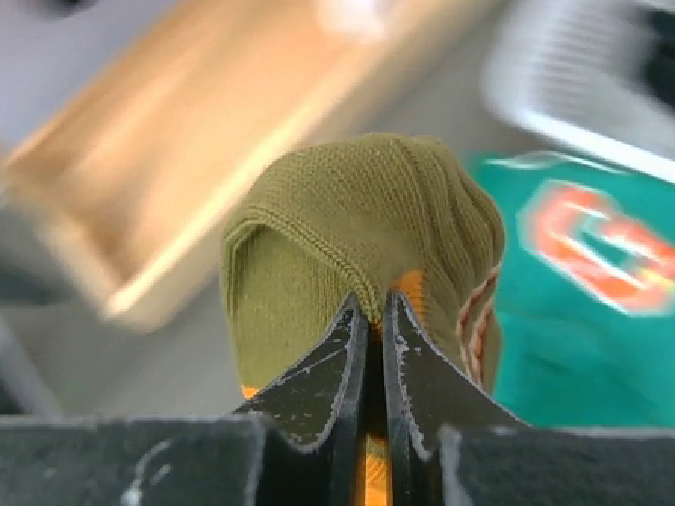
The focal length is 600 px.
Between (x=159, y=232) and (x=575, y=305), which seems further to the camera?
(x=159, y=232)

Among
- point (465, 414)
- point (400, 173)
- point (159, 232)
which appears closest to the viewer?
point (465, 414)

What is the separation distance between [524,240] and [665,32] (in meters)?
0.189

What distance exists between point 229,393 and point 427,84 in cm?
31.8

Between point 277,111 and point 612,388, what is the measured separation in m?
0.390

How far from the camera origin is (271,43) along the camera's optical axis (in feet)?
1.995

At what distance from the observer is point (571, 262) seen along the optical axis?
39.1 centimetres

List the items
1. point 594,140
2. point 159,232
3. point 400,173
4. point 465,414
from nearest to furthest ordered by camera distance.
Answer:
point 465,414, point 400,173, point 594,140, point 159,232

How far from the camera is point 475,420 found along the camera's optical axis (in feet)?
0.246

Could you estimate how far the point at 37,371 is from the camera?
0.564m

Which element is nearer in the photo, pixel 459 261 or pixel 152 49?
pixel 459 261

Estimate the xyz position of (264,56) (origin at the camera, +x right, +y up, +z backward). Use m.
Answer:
(-0.074, 0.200, -0.605)

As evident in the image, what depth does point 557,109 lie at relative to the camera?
40.8 cm

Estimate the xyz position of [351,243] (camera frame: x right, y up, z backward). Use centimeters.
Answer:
(0.4, 0.2, -14.0)

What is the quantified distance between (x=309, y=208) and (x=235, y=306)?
0.145ft

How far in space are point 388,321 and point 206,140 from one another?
0.504 metres

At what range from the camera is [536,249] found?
0.402 meters

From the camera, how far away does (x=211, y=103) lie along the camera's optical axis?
604 millimetres

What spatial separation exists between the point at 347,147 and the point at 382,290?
0.043 meters

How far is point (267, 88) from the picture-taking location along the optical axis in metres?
0.587

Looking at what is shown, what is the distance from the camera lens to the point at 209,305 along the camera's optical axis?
0.526 metres

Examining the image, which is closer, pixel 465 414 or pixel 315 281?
pixel 465 414

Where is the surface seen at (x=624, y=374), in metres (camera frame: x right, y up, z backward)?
(0.165, -0.070, -0.329)
